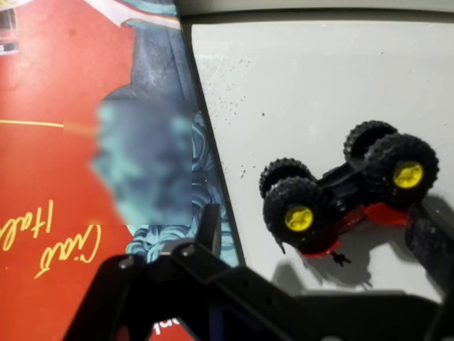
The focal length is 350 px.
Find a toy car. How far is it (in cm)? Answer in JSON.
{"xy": [383, 180], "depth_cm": 15.4}
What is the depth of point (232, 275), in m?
0.095
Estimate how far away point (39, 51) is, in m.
0.226
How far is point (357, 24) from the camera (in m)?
0.219
